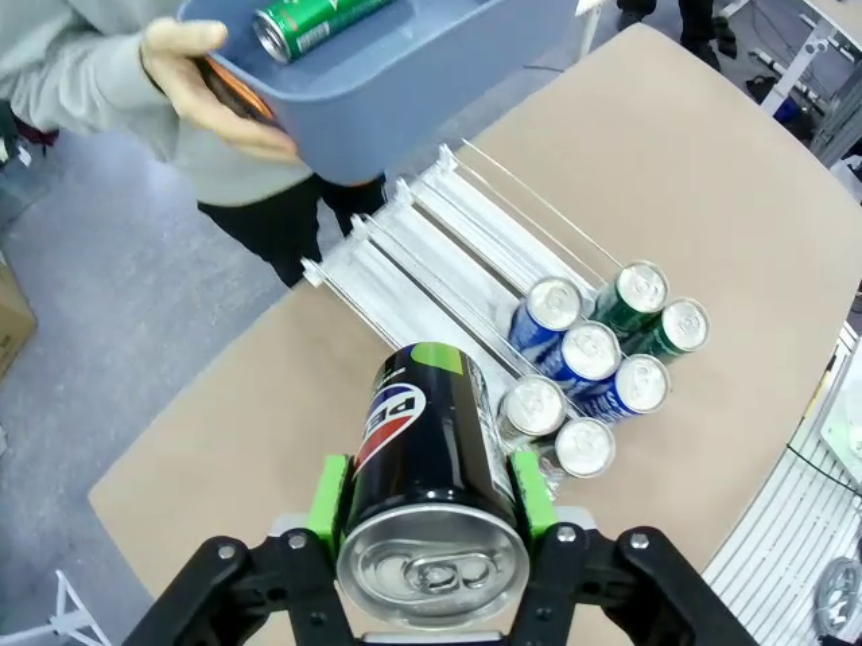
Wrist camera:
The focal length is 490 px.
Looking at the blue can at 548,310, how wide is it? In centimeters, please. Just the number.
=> 4.4
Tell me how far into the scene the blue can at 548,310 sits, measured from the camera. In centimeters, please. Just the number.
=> 41.2
